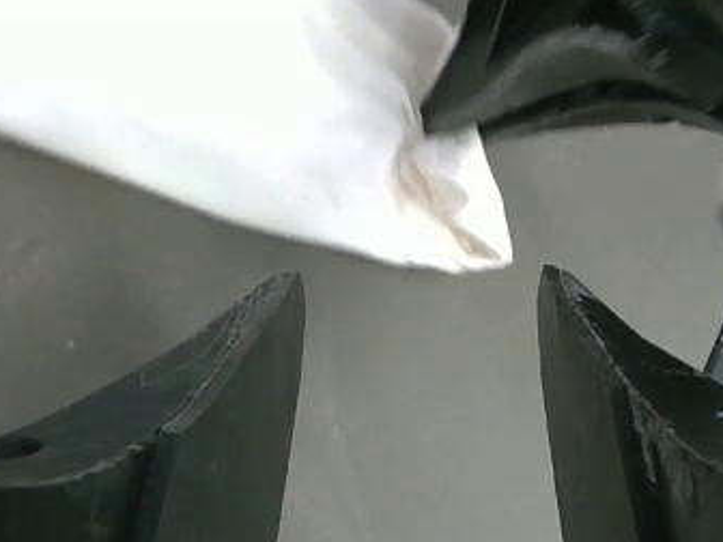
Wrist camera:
The horizontal offset in the image from the tool tip to the white cloth located at 100,33 is 3.0 inches left.
The gripper's remaining advance to be level with the white cloth located at 100,33 is 3.0 inches.
